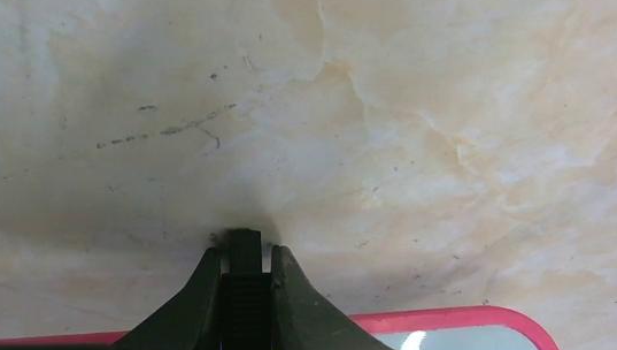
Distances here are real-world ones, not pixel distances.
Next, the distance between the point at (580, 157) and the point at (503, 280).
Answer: The actual distance between the point at (580, 157) and the point at (503, 280) is close to 0.07 m.
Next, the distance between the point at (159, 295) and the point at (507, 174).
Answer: The actual distance between the point at (159, 295) and the point at (507, 174) is close to 0.11 m.
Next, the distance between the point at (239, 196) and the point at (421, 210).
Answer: The actual distance between the point at (239, 196) and the point at (421, 210) is close to 0.05 m.
